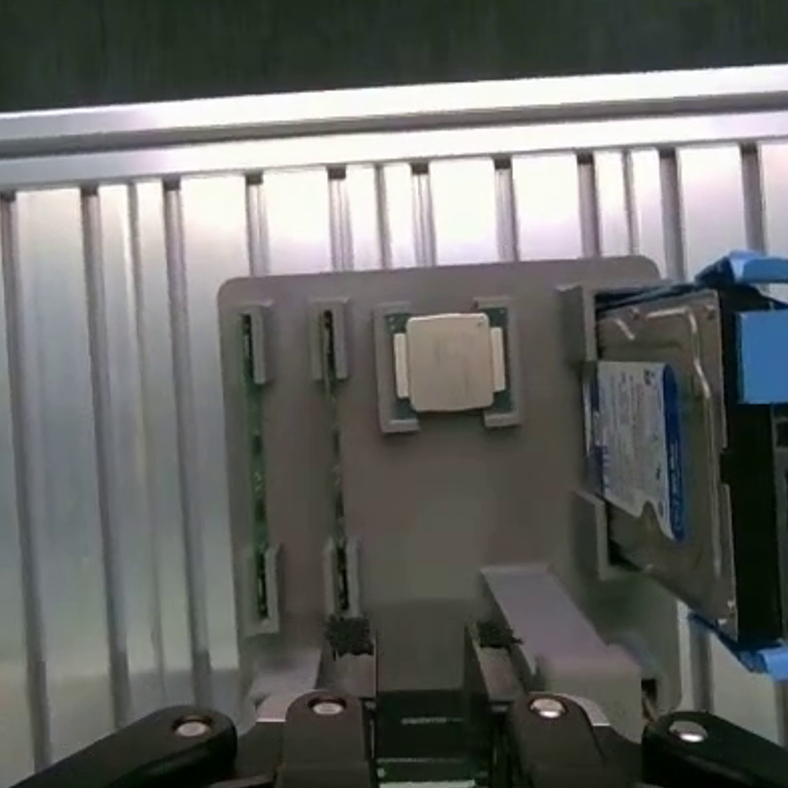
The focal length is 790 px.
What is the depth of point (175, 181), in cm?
38.3
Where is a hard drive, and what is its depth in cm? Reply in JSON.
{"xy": [698, 380], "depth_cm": 23.6}
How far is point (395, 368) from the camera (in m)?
0.360
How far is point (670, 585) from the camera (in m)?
0.269
